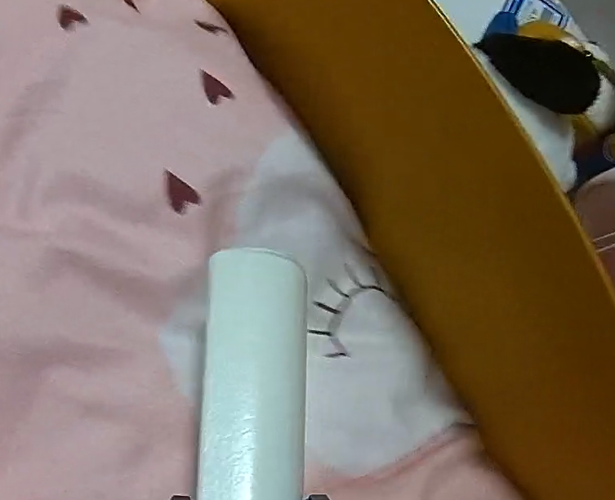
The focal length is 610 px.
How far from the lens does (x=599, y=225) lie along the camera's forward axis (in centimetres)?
23.7

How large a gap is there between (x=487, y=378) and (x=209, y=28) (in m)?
0.173

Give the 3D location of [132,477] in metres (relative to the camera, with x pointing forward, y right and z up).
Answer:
(0.168, -0.052, -0.067)

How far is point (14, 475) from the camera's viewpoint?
0.517 feet

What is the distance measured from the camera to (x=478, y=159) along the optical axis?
17.4 centimetres

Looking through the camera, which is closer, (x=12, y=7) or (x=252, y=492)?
(x=252, y=492)

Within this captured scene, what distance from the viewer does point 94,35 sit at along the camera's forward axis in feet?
0.692

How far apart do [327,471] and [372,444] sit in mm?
22

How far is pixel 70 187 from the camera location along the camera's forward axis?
19.4cm

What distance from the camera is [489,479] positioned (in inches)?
9.09

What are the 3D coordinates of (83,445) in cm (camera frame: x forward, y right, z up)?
(16.7, -6.6, -5.7)

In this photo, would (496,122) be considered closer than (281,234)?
Yes

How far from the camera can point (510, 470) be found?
233 mm

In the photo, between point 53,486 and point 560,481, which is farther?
point 560,481

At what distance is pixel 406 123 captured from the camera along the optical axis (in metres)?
0.194

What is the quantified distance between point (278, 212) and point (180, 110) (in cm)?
5.0

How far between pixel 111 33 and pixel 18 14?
0.042 metres

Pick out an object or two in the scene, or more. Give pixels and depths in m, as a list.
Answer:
- open mustard cardboard box (417, 164): 0.200 m
- slim white box (251, 393): 0.138 m
